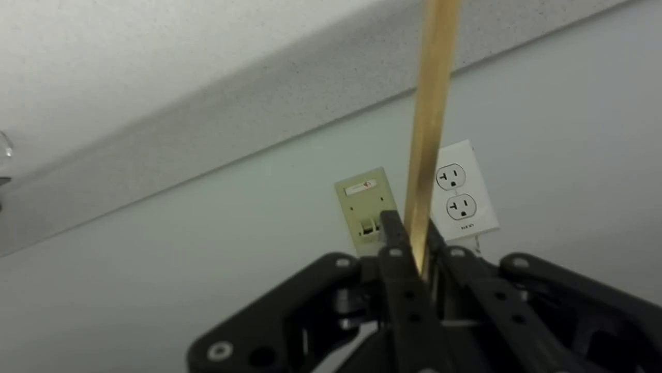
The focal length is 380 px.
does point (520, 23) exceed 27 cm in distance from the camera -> yes
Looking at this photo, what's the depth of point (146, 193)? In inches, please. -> about 22.4 in
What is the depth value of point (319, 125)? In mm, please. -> about 480 mm
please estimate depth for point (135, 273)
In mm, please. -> about 595 mm
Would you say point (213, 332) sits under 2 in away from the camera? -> no
